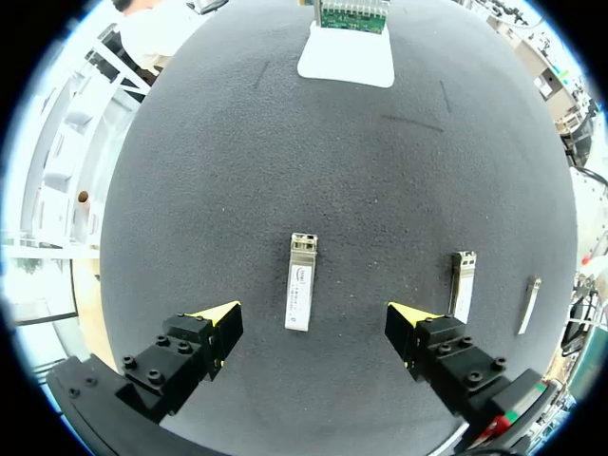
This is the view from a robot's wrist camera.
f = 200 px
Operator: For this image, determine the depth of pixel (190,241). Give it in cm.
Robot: 12.2 cm, roughly.
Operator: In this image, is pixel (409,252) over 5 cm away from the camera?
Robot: Yep
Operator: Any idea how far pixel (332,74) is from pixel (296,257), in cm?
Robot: Around 14.5 cm.
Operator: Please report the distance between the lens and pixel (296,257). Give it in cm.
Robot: I'd say 10.8 cm.
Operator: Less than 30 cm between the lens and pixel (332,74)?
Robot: Yep
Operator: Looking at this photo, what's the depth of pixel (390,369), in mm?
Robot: I'd estimate 105 mm.
